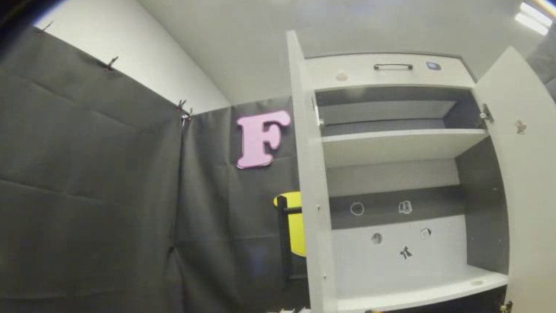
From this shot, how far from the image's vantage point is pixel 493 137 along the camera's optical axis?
0.26 meters

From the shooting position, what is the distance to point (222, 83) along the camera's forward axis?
1.74 meters

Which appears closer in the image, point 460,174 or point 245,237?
point 460,174

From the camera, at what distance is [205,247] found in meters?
0.66

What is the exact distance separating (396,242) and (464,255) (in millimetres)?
172

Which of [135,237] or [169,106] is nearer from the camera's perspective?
[135,237]

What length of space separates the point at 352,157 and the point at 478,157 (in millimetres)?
247

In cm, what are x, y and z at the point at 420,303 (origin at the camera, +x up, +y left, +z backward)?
(-22.6, -20.1, -22.5)

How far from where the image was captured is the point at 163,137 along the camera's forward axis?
808 millimetres

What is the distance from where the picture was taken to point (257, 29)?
129.3 cm

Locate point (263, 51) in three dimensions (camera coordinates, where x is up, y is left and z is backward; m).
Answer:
(0.815, 0.113, -1.447)

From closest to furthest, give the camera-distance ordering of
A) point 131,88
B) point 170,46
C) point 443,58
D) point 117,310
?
point 443,58
point 117,310
point 131,88
point 170,46

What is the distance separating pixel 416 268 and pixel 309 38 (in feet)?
4.95

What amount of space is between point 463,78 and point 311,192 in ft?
1.27

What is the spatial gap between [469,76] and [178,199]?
2.957ft

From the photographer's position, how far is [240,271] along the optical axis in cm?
59.2

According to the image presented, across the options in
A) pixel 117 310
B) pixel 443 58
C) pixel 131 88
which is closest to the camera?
pixel 443 58

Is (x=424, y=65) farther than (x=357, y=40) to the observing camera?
No

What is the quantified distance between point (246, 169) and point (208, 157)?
152 millimetres

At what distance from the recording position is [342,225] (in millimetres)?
433

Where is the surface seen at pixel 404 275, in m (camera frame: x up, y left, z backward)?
(-0.262, -0.255, -0.363)

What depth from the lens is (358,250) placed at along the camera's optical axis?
407 millimetres

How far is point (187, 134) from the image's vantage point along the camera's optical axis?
820 mm
